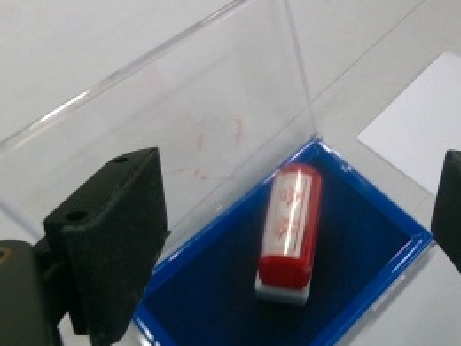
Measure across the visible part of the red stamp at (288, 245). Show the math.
Physical size ≈ 5.8 cm
Edges: (280, 298), (301, 164)
Size in the image = √((301 − 280)² + (298 − 164)²) = 136 px
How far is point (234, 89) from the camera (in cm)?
20.2
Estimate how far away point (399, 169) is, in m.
0.226
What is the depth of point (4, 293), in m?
0.062
